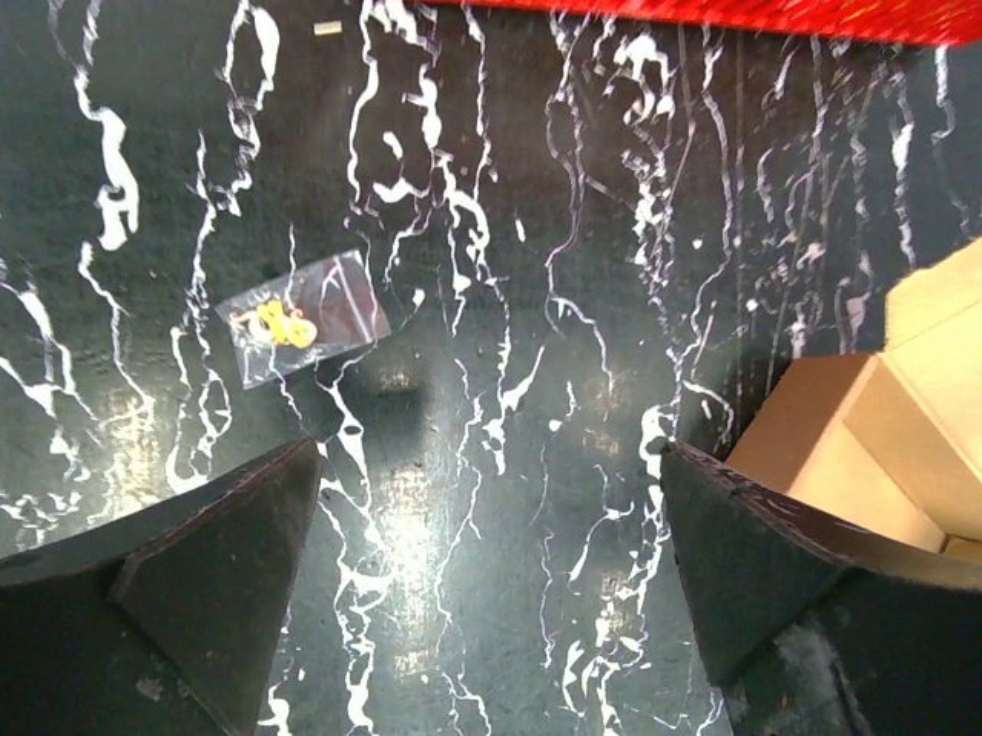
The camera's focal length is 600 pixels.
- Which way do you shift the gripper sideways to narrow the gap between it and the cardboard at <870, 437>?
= right
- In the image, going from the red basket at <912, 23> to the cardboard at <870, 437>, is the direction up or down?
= down
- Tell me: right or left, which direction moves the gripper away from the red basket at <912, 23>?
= left
